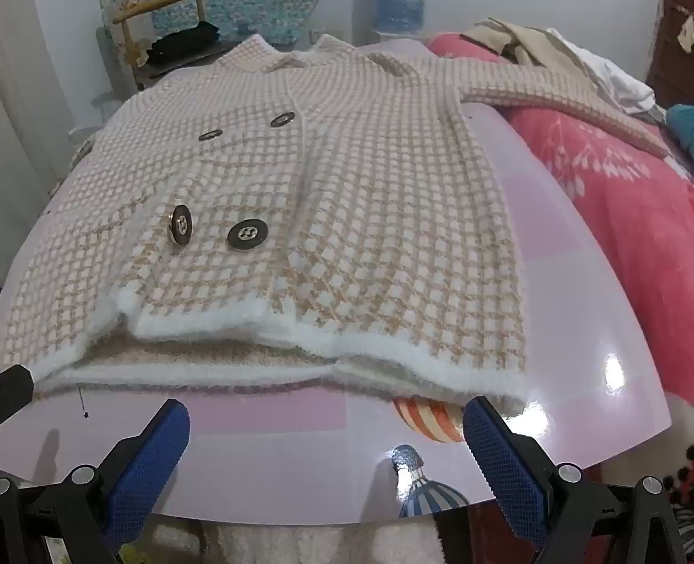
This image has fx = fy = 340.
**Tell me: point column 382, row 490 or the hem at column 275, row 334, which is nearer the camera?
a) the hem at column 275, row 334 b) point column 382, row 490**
b)

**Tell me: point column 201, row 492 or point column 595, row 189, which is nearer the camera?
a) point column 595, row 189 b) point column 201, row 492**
b)

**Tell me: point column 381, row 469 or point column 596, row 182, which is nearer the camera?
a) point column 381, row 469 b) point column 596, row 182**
a)

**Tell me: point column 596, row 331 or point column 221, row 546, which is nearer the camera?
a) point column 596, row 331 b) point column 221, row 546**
b)

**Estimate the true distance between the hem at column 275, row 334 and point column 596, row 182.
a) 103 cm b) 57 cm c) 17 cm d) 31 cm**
d)

